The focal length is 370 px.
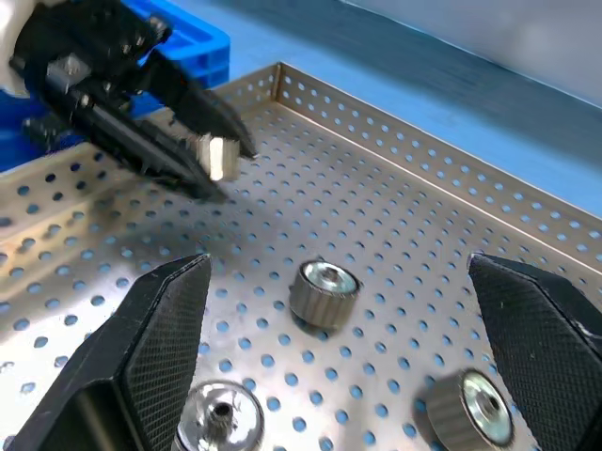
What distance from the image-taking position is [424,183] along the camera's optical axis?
0.322 meters

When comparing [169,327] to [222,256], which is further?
[222,256]

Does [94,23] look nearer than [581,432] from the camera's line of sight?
No

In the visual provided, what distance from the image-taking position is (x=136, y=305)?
0.225ft

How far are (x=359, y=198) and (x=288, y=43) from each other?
28.7cm

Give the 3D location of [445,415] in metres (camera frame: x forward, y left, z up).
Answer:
(0.168, -0.068, -0.088)

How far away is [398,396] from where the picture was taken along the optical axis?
0.617 feet

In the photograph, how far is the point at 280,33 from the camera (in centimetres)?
49.1

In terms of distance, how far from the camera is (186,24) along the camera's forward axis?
12.46 inches

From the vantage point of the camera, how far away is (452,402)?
165 mm

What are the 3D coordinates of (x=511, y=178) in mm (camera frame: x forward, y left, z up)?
(287, -168, 37)

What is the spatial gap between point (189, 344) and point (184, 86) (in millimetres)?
168

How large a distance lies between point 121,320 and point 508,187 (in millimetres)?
306

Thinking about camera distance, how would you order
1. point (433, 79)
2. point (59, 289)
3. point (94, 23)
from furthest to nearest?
point (433, 79) > point (59, 289) > point (94, 23)

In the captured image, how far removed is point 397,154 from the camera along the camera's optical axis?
32.7 centimetres

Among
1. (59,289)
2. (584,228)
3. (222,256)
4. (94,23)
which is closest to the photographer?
(94,23)

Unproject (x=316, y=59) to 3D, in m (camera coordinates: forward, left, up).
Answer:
(0.454, -0.024, 0.206)

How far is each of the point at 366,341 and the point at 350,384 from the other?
2.7 centimetres

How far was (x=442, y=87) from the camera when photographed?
1.522 ft

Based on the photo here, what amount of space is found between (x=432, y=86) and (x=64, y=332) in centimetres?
46.0

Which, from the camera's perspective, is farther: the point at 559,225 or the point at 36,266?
the point at 559,225

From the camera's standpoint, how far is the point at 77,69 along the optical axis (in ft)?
0.505

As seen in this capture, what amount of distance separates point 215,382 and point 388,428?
8.7cm
